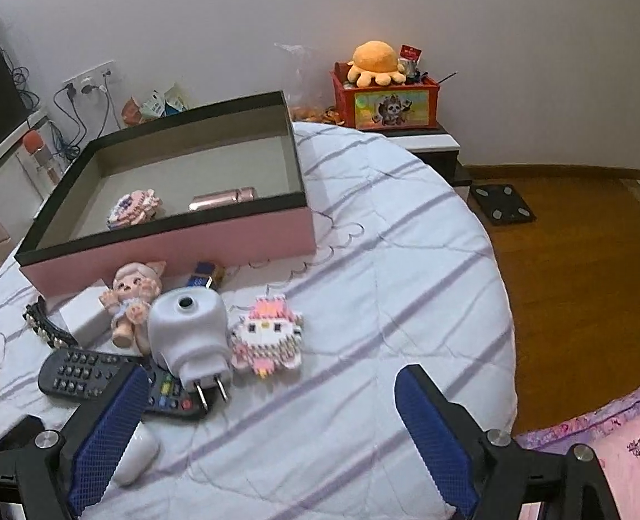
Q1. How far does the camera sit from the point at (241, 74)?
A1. Approximately 107.3 centimeters.

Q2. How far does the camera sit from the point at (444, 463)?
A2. Approximately 7.6 centimeters.

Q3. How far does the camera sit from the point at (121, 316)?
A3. Approximately 20.8 centimeters.

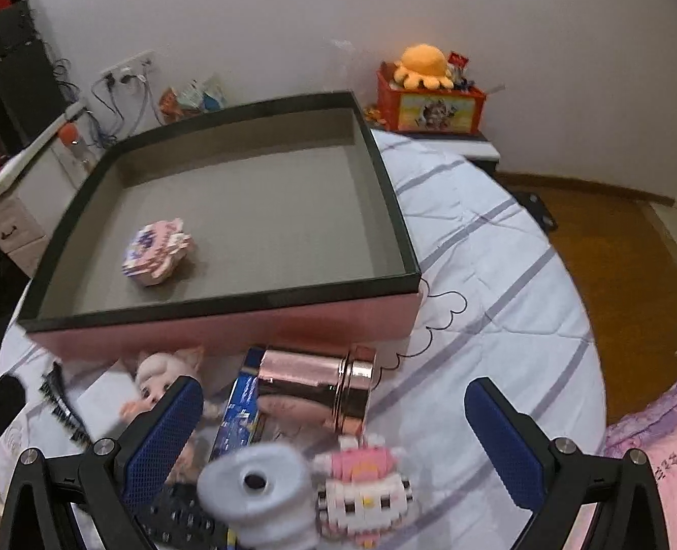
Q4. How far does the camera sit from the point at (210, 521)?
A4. Approximately 11.4 centimeters.

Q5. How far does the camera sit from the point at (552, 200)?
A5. Approximately 132.3 centimeters.

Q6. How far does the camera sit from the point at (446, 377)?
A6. Approximately 16.6 centimeters.

